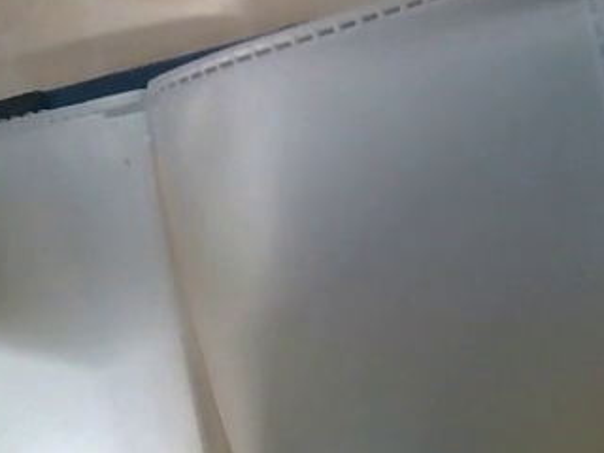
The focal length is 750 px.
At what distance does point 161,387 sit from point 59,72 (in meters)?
0.047

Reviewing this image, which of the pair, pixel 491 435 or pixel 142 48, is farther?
pixel 142 48

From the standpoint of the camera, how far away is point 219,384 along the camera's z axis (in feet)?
0.316

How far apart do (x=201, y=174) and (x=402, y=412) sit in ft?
0.122

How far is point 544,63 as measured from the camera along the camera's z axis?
7.1 cm

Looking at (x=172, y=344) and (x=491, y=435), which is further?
(x=172, y=344)

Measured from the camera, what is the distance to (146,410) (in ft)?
0.343

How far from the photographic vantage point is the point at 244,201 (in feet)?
0.293

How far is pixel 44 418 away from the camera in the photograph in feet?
0.376

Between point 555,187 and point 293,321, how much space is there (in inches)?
1.36

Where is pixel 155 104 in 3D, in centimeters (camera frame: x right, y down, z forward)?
(-1.8, -1.5, 9.5)

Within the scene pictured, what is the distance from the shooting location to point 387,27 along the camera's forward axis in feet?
0.257

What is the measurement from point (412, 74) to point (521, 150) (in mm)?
14

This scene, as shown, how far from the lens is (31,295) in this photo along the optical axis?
11.0cm

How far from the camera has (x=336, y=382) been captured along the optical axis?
0.087 meters

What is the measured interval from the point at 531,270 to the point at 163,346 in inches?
2.01

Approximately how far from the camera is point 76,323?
4.22 inches

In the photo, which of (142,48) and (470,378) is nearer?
(470,378)

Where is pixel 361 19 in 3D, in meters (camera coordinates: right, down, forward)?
(0.006, -0.022, 0.080)

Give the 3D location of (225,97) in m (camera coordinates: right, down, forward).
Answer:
(-0.009, -0.015, 0.089)

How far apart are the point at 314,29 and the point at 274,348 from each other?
37 mm
